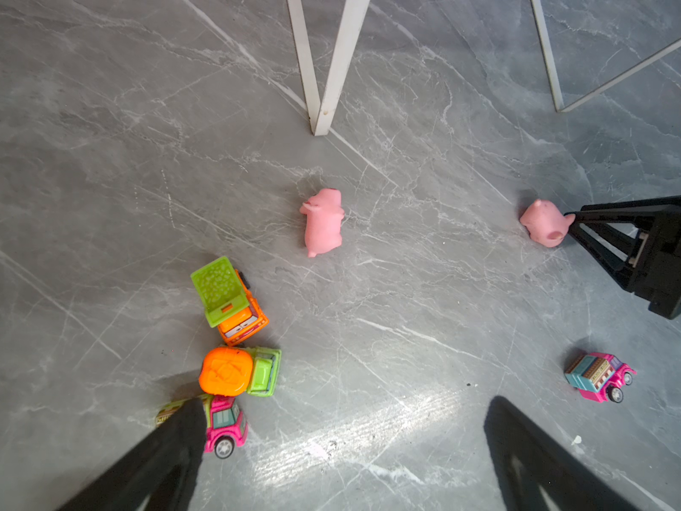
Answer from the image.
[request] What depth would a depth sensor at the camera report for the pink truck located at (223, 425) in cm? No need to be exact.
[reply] 18
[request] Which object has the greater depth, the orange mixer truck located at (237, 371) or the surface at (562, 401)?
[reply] surface at (562, 401)
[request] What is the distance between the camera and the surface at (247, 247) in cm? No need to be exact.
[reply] 22
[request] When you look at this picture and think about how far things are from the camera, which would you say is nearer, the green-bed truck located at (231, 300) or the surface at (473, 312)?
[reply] green-bed truck located at (231, 300)
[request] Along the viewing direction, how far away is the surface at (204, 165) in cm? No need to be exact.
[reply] 22
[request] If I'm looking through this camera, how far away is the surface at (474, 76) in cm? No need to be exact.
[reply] 29
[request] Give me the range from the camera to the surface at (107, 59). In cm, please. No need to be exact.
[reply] 21
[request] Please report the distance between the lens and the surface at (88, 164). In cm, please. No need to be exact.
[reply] 20
